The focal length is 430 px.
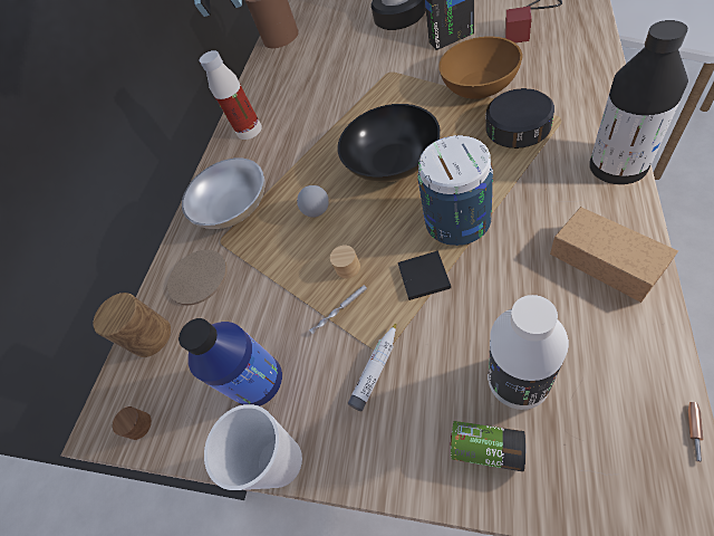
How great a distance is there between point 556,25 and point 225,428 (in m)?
0.761

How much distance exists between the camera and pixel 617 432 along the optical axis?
0.378 m

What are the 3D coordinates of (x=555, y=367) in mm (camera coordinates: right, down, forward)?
(148, 75, 321)

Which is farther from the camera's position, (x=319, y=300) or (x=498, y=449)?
(x=319, y=300)

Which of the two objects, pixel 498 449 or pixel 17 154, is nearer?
pixel 498 449

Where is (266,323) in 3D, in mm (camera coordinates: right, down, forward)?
(-111, 67, 524)

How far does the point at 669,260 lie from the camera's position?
41.2 cm

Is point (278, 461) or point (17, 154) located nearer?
point (278, 461)

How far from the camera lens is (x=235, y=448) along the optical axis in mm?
402

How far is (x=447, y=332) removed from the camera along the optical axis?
464 millimetres

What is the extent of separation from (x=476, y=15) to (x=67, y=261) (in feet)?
2.665

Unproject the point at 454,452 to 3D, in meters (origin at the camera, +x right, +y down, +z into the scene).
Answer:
(0.085, 0.161, 0.375)

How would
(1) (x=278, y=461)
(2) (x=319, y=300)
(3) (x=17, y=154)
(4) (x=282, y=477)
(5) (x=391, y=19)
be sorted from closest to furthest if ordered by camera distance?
(1) (x=278, y=461)
(4) (x=282, y=477)
(2) (x=319, y=300)
(3) (x=17, y=154)
(5) (x=391, y=19)

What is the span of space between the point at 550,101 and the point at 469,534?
1006mm

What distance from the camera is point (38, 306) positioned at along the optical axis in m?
0.649

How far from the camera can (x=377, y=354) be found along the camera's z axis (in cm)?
44.9

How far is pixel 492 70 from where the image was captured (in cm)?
66.2

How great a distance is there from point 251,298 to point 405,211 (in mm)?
228

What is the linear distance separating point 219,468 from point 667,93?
0.537m

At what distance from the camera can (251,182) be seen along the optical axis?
25.64 inches

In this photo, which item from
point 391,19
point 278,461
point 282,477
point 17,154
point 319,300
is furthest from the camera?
point 391,19

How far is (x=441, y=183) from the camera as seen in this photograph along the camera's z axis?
1.425 ft

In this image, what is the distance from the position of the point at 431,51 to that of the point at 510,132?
279mm
